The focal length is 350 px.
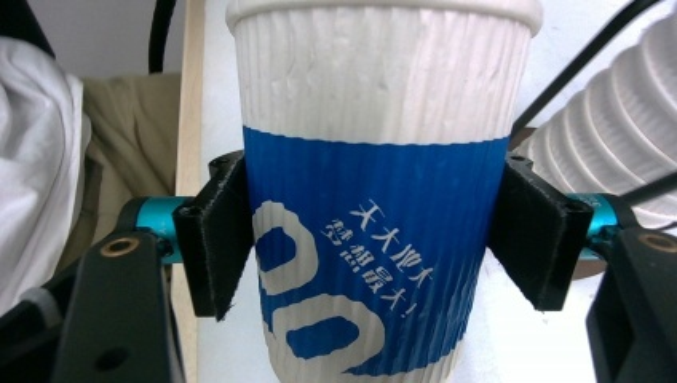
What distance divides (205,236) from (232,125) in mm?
176

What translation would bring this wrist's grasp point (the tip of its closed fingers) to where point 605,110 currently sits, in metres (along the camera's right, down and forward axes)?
(0.107, -0.041, 0.037)

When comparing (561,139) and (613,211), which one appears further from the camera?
(561,139)

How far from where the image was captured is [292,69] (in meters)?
0.062

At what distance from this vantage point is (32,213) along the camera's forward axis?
224 mm

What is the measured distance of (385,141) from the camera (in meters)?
0.062

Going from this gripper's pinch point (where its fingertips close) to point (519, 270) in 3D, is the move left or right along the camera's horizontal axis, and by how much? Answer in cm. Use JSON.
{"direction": "right", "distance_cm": 3.4}

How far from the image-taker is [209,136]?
0.224 m

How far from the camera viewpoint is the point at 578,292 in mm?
210

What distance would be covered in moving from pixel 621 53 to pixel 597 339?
5.63 inches

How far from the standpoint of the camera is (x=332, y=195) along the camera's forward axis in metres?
0.065

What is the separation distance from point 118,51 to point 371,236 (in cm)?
120.7

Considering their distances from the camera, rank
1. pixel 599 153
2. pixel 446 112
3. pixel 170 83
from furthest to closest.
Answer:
pixel 170 83
pixel 599 153
pixel 446 112

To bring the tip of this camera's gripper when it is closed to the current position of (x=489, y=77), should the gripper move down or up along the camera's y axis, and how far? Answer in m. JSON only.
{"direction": "up", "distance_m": 0.028}

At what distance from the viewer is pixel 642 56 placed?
13.6 cm

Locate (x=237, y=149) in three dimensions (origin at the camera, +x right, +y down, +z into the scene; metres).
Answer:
(-0.065, -0.027, 0.222)

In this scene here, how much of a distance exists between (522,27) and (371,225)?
1.85 inches

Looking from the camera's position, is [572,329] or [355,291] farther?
[572,329]

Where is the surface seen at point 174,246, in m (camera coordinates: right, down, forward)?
(-0.033, 0.011, 0.070)

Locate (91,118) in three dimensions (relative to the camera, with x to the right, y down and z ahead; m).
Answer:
(-0.216, -0.063, 0.302)

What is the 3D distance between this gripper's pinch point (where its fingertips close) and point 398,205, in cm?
4.7

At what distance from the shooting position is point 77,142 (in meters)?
0.266

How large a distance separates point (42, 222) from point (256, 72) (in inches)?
9.95

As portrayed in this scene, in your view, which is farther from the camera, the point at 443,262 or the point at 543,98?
the point at 543,98

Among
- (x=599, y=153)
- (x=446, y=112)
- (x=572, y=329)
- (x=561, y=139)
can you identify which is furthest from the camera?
(x=572, y=329)

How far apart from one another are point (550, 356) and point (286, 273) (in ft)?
0.617

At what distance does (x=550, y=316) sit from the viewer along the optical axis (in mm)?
202
